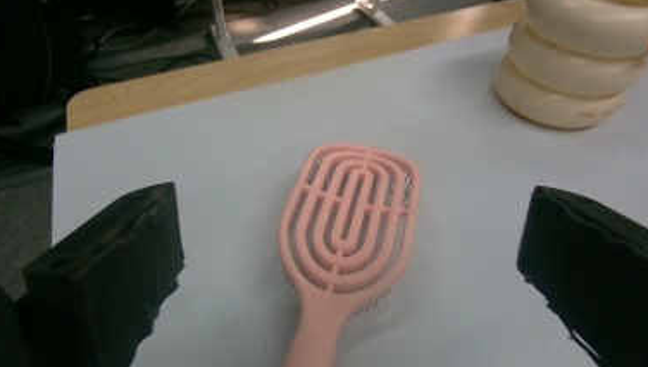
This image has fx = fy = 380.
The hairbrush at x=347, y=221 lies at roughly 21.7 centimetres from the camera.
From the lens, the spot at pixel x=283, y=30 is about 172.6 centimetres away.
The real-world distance between the spot at pixel x=417, y=9 and the hairbrush at x=347, y=221 is approximately 193.5 centimetres.
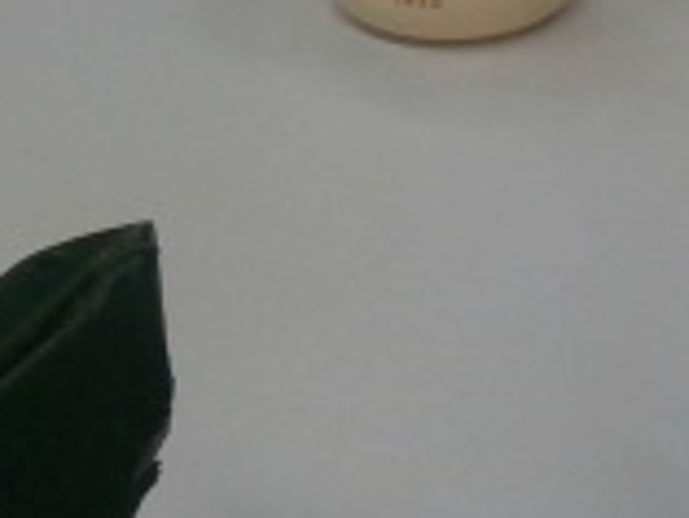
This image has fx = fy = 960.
The spot at pixel x=256, y=2 lies at roughly 39.5 centimetres from the camera.
From the lens, the spot at pixel x=142, y=410 is about 8.7 centimetres away.
The real-world distance between the spot at pixel x=493, y=283 and the spot at pixel x=142, y=410 is approximately 16.5 centimetres.
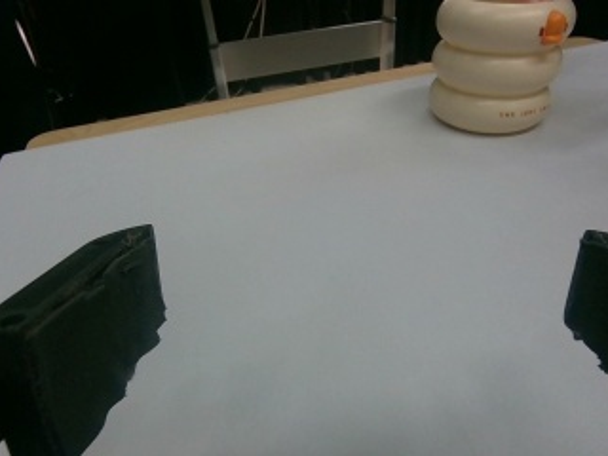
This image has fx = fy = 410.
The cup at x=493, y=65 lies at roughly 30.4 centimetres from the camera.
From the lens, the spot at pixel x=586, y=276 is about 8.2 centimetres away.
The real-world distance between the spot at pixel x=208, y=111 and the cup at x=493, y=65 is approximately 30.9 centimetres.
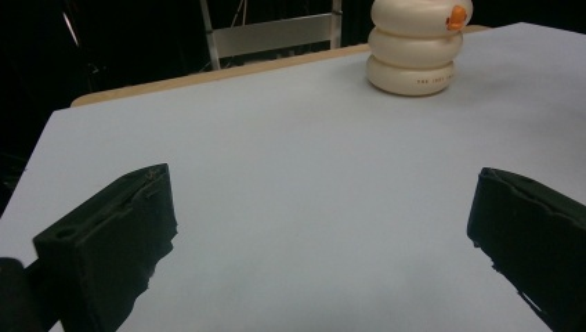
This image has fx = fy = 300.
The holder at x=413, y=56 lies at roughly 31.3 centimetres from the camera.
From the lens, the spot at pixel x=275, y=158 is about 26.2 centimetres away.
The real-world distance between the holder at x=413, y=56 and the spot at pixel x=347, y=53 is approximately 23.5 centimetres.
